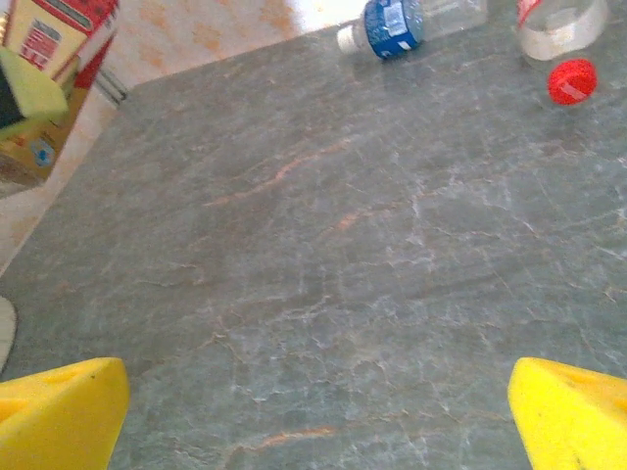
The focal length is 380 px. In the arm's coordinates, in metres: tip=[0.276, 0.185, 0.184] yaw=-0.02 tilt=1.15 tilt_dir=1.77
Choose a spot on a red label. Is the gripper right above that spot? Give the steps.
Red label: pixel (40, 44)
Where the gripper would land: (445, 458)
Offset right in the image ≈ -0.144 m
Offset up in the image ≈ 0.181 m
Image right, in the arm's axes = (cos(yaw), sin(yaw)) = (cos(-0.02), sin(-0.02)) = (1.000, -0.020)
Image up, in the arm's axes = (-sin(yaw), cos(yaw)) = (0.020, 1.000)
Move = offset right × image right + offset up × image up = -0.144 × (1.000, -0.020) + 0.181 × (0.020, 1.000) = (-0.140, 0.184) m
Target = tip + move = (0.276, 0.185) + (-0.140, 0.184) = (0.136, 0.369) m
Length of the move = √((-0.140)² + 0.184²) = 0.231 m
Lined up (within 0.02 m)? 0.231 ≥ 0.02, so no
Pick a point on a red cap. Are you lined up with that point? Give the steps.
Red cap: pixel (571, 83)
Where the gripper would land: (445, 458)
Offset right in the image ≈ 0.140 m
Offset up in the image ≈ 0.223 m
Image right, in the arm's axes = (cos(yaw), sin(yaw)) = (cos(-0.02), sin(-0.02)) = (1.000, -0.020)
Image up, in the arm's axes = (-sin(yaw), cos(yaw)) = (0.020, 1.000)
Move = offset right × image right + offset up × image up = 0.140 × (1.000, -0.020) + 0.223 × (0.020, 1.000) = (0.144, 0.220) m
Target = tip + move = (0.276, 0.185) + (0.144, 0.220) = (0.420, 0.405) m
Length of the move = √(0.144² + 0.220²) = 0.263 m
Lined up (within 0.02 m)? 0.263 ≥ 0.02, so no
